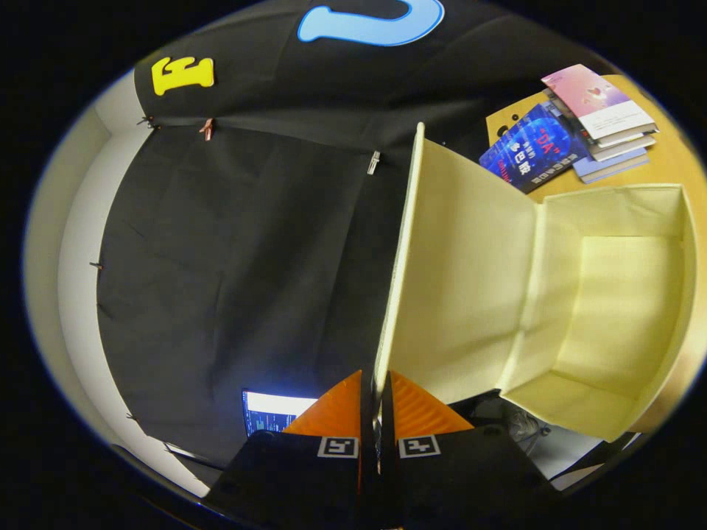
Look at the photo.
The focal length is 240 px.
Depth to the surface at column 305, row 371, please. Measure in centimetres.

Close to 77.8 cm.

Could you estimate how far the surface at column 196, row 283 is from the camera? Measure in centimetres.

About 70.1 cm.

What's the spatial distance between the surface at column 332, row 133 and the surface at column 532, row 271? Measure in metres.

approx 0.811 m

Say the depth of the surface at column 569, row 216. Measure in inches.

Somewhere near 8.5 in.

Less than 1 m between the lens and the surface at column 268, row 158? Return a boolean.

True

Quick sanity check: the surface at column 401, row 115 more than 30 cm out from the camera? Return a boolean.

True

